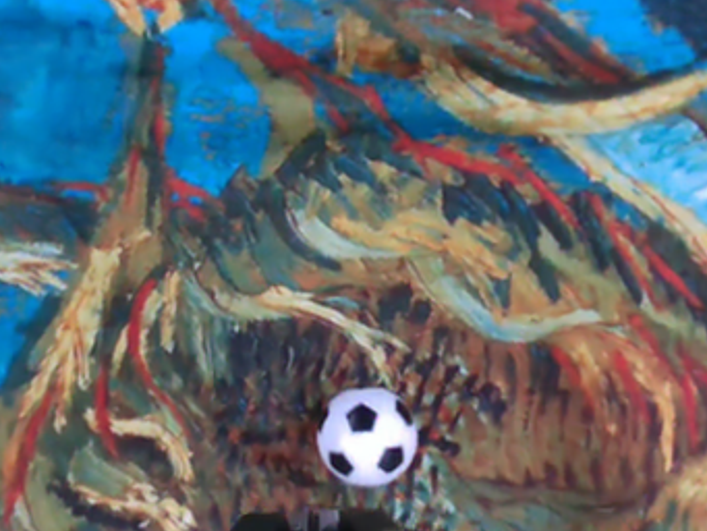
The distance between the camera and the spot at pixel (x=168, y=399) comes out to 35.2 centimeters.
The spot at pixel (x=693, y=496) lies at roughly 35.4 centimeters from the camera.
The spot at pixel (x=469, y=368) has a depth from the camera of 35.3 centimeters.
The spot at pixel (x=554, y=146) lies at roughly 35.0 centimeters from the camera.
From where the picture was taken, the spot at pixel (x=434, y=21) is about 34.9 centimeters away.
